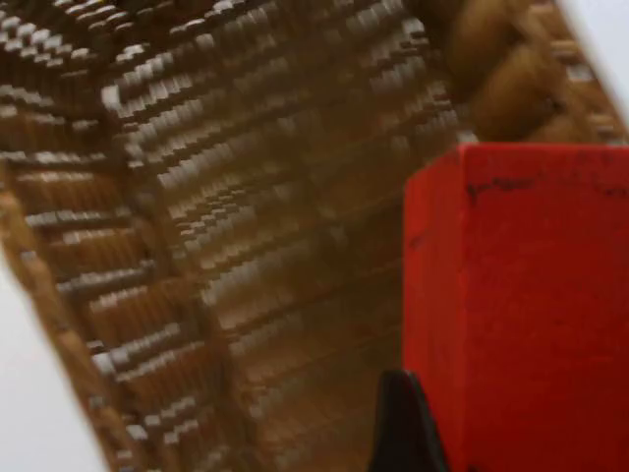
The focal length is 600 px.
what is distance of point (185, 248) to the camera
Reply in plain English. Point (185, 248) appears at a camera distance of 0.302 meters.
camera to the cube at (521, 306) distance pls
Reply in plain English. The camera sees the cube at (521, 306) at a depth of 0.092 meters.
What's the camera depth reading for point (18, 435)? Reply in plain English. In camera coordinates, point (18, 435) has a depth of 0.318 meters.
is the basket at (247, 226) further away than 0.46 meters from cam
Return a boolean. False
